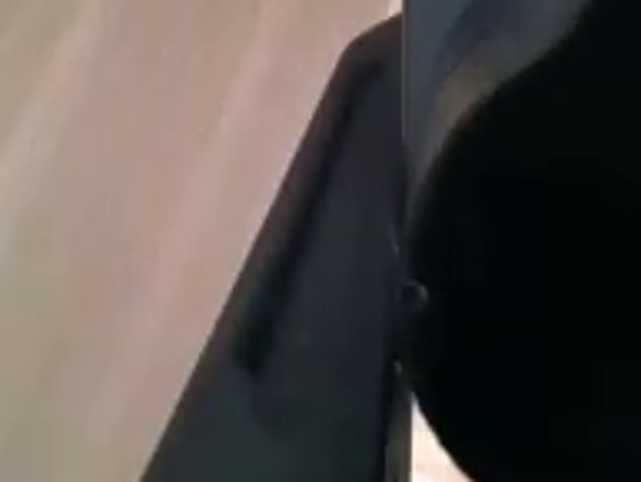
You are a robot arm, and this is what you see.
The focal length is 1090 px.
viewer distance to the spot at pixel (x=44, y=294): 46 cm.
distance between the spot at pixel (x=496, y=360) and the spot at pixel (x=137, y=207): 44 cm.
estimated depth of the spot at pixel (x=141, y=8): 46 cm.
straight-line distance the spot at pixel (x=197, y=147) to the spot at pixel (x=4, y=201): 12 cm.
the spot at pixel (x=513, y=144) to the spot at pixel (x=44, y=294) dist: 42 cm.
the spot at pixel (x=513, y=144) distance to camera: 6 cm.
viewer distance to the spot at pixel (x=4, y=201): 43 cm.
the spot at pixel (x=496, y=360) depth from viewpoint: 7 cm.
